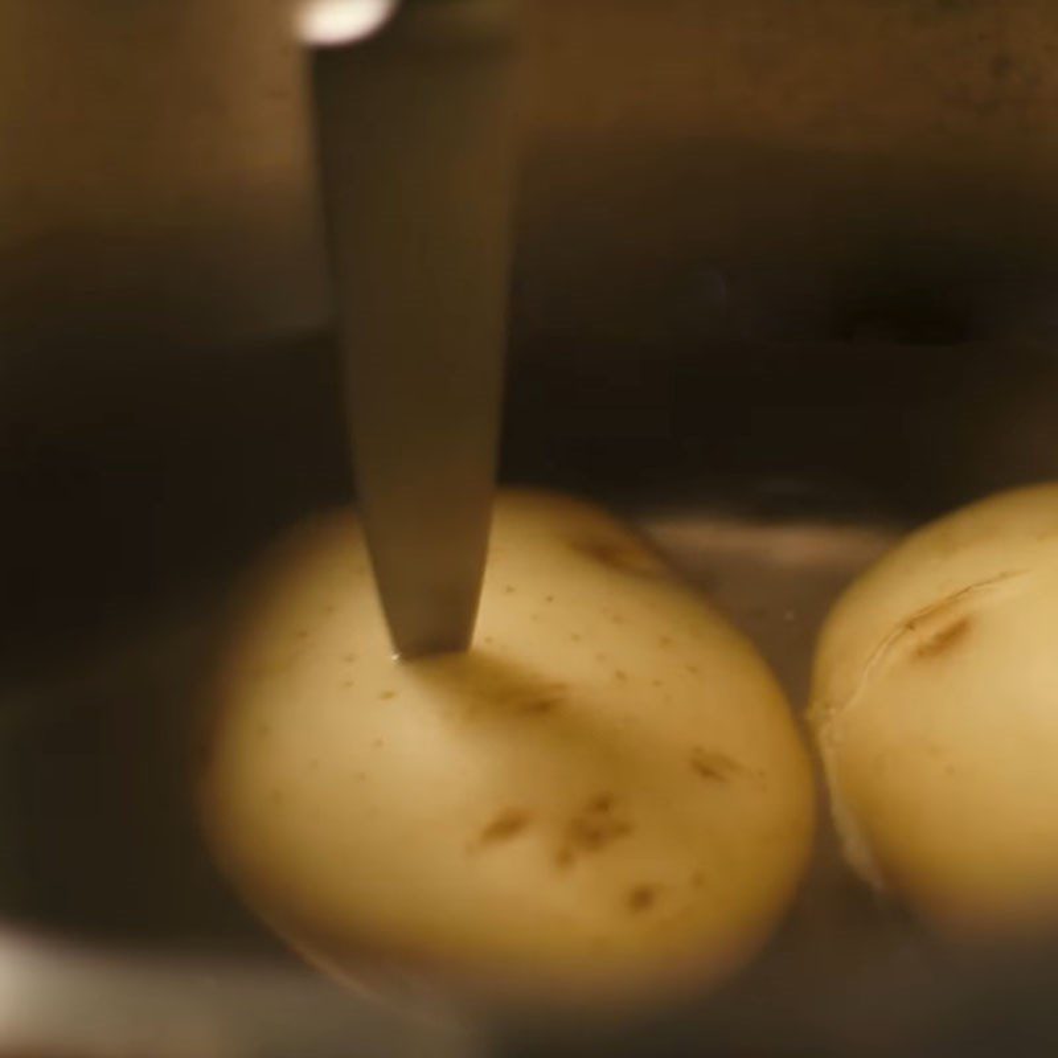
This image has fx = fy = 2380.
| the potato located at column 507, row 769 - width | 0.052 meters |
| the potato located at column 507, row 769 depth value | 0.246 meters |
